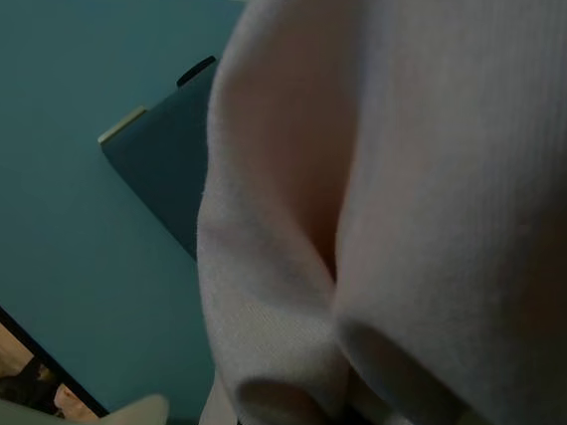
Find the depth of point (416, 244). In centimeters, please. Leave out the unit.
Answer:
6
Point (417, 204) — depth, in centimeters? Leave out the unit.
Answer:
6
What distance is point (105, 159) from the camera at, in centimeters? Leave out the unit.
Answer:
82
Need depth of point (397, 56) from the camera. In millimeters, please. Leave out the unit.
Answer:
61
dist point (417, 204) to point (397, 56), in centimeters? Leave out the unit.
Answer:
2
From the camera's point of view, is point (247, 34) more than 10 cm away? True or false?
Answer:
false
